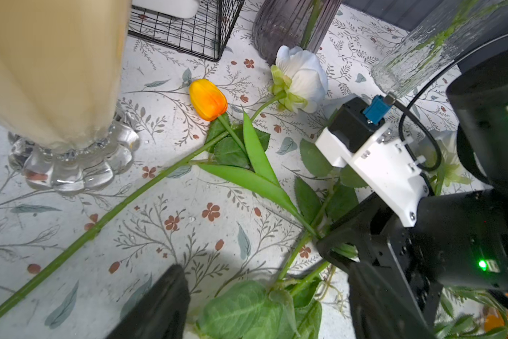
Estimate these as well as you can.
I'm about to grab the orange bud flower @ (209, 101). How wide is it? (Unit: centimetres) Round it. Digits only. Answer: 3
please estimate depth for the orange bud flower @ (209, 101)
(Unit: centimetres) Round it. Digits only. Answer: 25
